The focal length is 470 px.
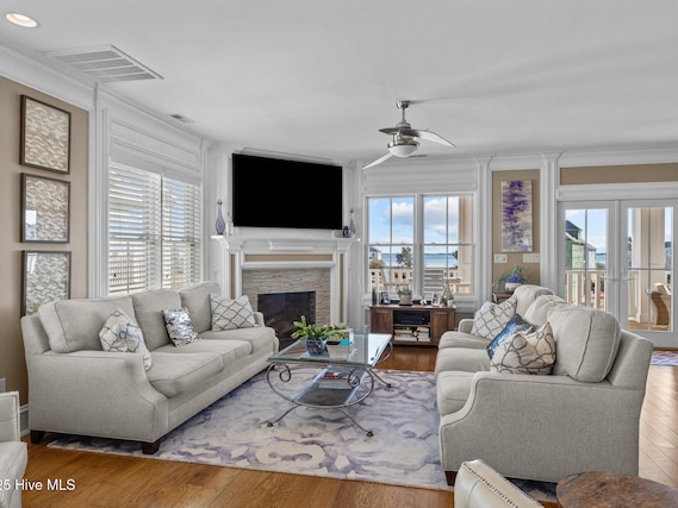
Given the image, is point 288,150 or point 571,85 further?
point 288,150

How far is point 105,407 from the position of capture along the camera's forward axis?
293 centimetres

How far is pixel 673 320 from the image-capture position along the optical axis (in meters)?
5.96

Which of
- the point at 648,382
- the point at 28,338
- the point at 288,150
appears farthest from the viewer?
the point at 288,150

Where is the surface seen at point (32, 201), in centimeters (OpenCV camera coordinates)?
(-215, -37, 333)

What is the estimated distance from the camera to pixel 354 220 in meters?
6.84

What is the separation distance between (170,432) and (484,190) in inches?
194

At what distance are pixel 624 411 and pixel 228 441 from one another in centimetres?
233

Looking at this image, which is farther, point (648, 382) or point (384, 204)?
point (384, 204)

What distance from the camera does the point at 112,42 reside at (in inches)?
119

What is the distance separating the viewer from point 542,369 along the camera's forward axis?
2526 millimetres

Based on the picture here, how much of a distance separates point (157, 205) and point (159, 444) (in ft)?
8.65

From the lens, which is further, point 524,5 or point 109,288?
point 109,288

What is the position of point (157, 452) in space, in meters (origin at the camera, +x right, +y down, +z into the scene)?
(-1.12, 1.24, 2.93)

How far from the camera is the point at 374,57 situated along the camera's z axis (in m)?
3.20

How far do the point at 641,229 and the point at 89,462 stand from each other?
6.45m

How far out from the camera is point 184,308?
447cm

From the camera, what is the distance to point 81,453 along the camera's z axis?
2.91m

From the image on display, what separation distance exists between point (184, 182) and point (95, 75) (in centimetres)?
178

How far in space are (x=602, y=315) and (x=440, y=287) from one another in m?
4.33

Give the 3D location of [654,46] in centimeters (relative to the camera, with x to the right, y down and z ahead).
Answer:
(204, -134, 299)

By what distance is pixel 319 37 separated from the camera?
2.91 m

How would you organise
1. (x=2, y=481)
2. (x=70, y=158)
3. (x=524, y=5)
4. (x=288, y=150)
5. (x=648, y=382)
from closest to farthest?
(x=2, y=481) < (x=524, y=5) < (x=70, y=158) < (x=648, y=382) < (x=288, y=150)
